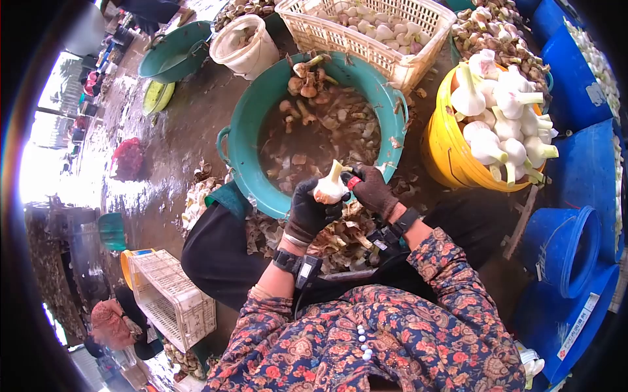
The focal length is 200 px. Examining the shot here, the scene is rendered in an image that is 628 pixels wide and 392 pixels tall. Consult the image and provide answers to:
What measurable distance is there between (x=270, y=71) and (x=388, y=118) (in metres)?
0.42

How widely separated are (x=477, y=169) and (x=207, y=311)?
122.9cm

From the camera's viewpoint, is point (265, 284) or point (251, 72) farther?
point (251, 72)

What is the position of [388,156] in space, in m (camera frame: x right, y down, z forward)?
(0.159, -0.117, 0.537)

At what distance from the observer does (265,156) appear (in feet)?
2.21

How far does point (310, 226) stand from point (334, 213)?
2.10 inches

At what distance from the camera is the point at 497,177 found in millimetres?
266

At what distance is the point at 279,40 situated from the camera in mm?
747

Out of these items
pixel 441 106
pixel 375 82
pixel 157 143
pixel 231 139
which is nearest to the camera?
pixel 441 106

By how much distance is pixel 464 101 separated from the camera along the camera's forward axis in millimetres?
264

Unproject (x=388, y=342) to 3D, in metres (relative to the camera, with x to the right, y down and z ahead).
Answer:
(0.068, 0.170, 0.186)

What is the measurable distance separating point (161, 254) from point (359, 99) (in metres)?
1.34

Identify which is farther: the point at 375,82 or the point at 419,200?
the point at 419,200

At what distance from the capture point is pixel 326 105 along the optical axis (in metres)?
0.64

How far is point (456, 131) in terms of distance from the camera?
0.31 metres

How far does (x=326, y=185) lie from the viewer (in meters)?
0.36

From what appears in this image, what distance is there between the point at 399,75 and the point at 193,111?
3.466ft

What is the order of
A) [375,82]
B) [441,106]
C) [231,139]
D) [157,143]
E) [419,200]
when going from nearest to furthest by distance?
[441,106] → [375,82] → [231,139] → [419,200] → [157,143]

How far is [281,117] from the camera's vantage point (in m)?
0.66

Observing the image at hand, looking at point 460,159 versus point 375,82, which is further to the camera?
point 375,82

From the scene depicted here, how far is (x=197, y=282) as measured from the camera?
37.3 centimetres

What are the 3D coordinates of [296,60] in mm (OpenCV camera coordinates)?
(-113, -455, 544)

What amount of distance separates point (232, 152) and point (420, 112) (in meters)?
0.67
